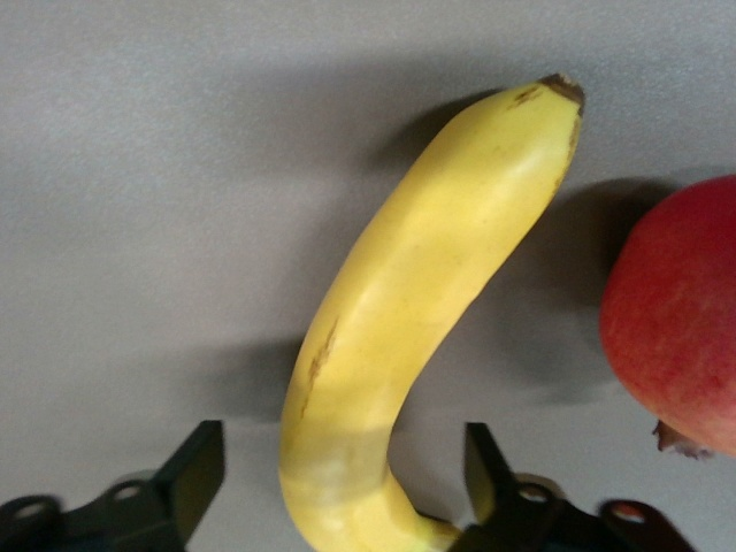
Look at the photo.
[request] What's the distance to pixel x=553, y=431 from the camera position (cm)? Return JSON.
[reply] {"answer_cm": 18.4}
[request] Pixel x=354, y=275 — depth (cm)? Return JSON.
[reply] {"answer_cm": 12.4}
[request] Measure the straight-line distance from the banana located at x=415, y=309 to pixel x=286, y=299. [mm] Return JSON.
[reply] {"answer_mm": 57}
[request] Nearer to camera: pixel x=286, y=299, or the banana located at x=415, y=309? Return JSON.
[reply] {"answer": "banana located at x=415, y=309"}
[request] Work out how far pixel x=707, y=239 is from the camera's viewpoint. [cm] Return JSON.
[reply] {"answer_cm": 11.0}
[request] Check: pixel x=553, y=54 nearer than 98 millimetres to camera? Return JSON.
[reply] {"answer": false}
